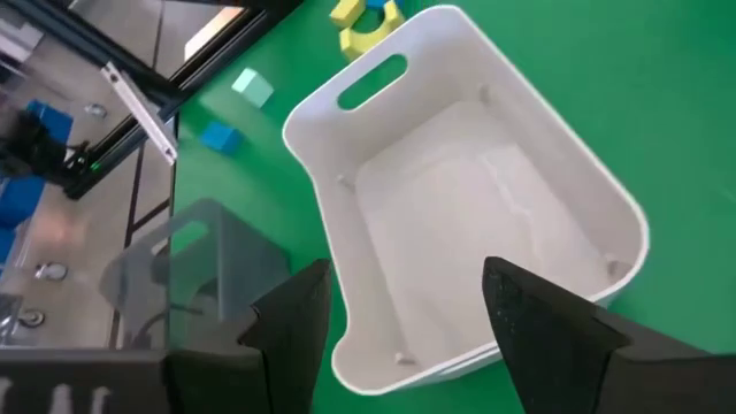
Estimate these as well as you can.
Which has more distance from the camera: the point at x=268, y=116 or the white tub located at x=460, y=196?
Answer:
The point at x=268, y=116 is further away.
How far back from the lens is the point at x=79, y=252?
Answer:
About 99.2 in from the camera.
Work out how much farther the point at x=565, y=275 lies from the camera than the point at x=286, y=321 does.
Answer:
Looks like 5.1 in.
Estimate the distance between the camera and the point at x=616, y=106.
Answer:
Maybe 8.6 in.
